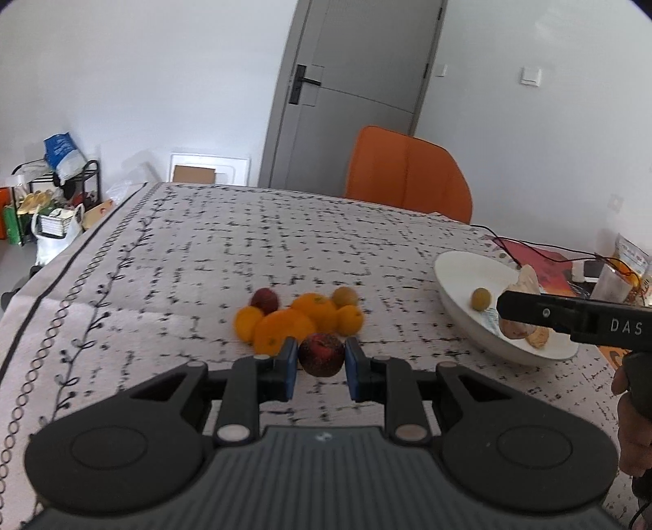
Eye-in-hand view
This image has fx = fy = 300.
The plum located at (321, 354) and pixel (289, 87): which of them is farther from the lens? pixel (289, 87)
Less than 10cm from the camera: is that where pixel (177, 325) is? no
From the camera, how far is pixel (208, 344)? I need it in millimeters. 203mm
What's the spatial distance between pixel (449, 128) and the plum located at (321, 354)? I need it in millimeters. 1648mm
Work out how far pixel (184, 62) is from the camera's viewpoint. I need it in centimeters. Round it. 121cm
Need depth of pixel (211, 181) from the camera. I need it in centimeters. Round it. 157cm
